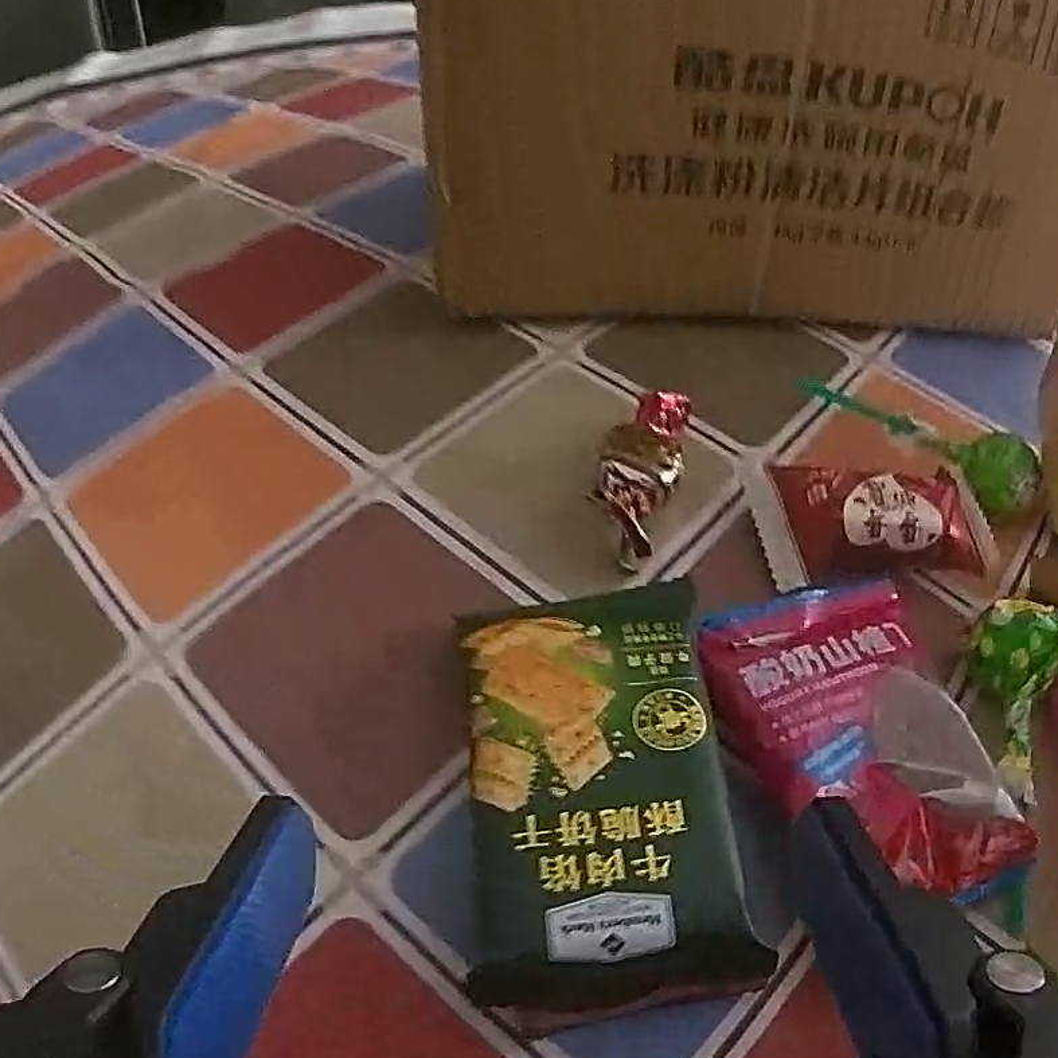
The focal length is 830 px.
width of the green cracker pack @ (596, 803), in cm? Return JSON. -> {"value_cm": 4.6}
Which object lies further away from the lens, the green cracker pack @ (596, 803) or the cardboard box @ (762, 109)? Return JSON. -> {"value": "cardboard box"}
How far is it from the green cracker pack @ (596, 803) over to the cardboard box @ (762, 109), in cm? Return JSON. -> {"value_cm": 18.7}
